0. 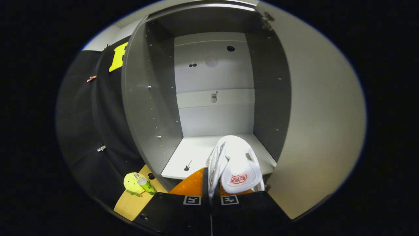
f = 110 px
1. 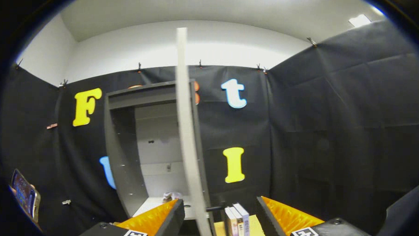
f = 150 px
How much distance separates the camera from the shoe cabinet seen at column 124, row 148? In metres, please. Approx. 0.646 m.
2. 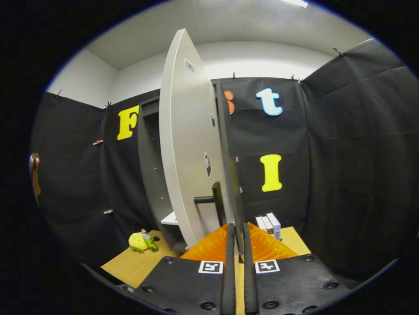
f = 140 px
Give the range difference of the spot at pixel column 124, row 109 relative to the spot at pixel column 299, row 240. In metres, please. Approx. 0.563 m.
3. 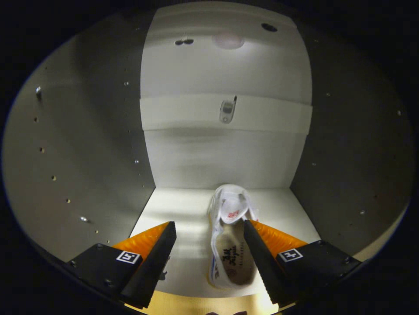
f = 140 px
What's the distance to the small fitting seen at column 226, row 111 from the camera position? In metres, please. Approx. 0.242 m.
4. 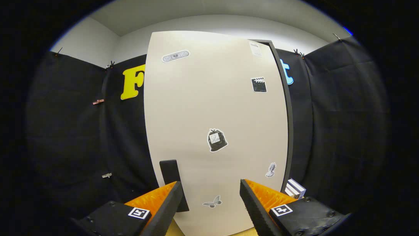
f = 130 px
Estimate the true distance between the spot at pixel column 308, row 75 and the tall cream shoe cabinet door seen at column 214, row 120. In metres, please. Approx. 1.199 m.
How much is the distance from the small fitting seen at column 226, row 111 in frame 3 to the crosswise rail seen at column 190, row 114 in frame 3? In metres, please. Approx. 0.065 m.
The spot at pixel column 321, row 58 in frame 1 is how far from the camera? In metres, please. Approx. 0.732 m.
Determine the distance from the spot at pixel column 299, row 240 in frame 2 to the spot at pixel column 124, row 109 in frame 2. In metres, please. Approx. 1.812 m.
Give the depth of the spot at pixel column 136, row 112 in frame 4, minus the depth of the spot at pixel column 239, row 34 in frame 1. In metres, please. -0.607 m.
